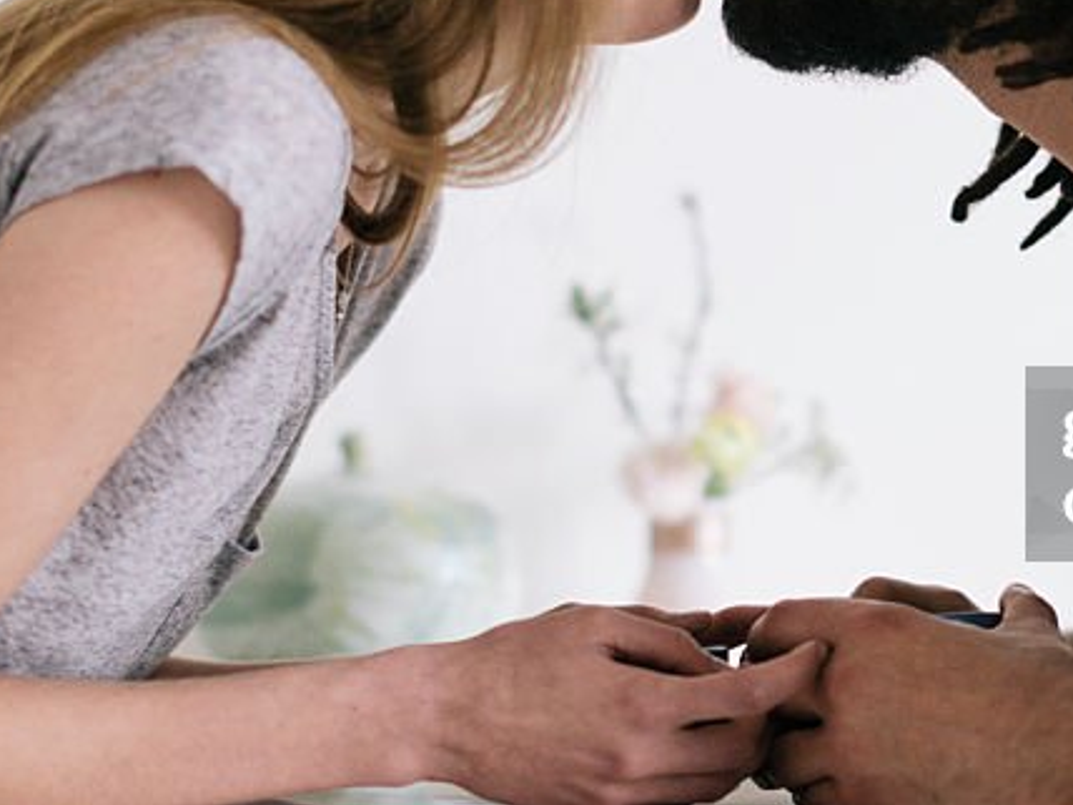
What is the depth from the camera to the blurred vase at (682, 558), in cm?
282.2
